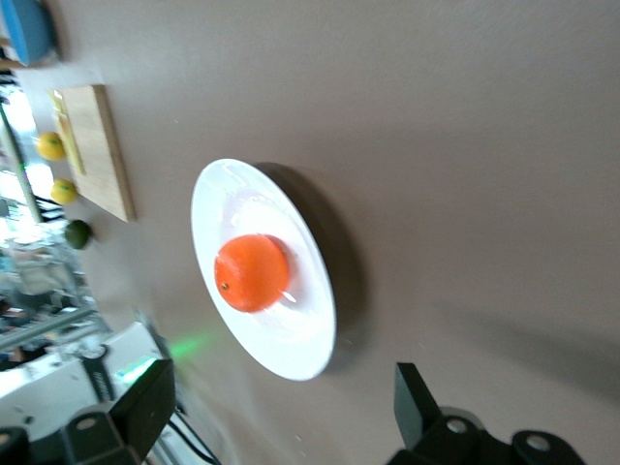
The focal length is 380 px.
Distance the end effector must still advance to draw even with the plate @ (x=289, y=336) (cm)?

That'd be 21.0 centimetres.

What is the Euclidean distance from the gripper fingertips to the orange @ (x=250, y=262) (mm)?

approx 173 millimetres

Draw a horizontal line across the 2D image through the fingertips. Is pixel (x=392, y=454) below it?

Yes.

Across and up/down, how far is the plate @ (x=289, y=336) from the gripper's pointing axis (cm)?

Move 1.1 centimetres left and 6.9 centimetres down.

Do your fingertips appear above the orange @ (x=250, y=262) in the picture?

No.

